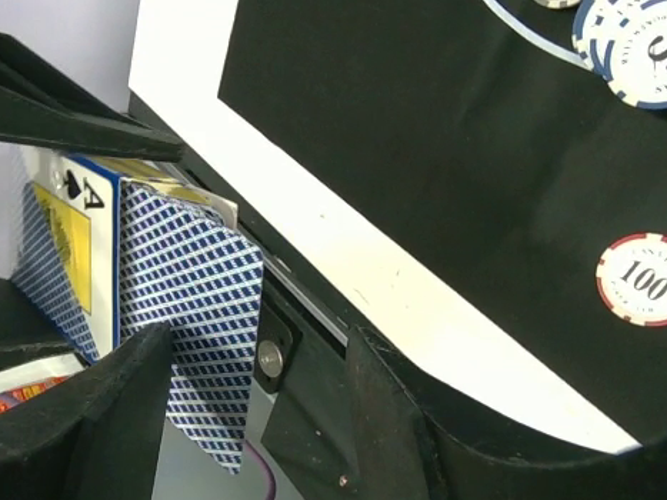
How far is the white chip at column 650, row 276 from me, looking through this camera? I need it in mm. Roughly is fine.
=> 233
Determine whether the white chip at column 650, row 276 is positioned to the right of the gripper in the frame. Answer yes or no.
=> yes
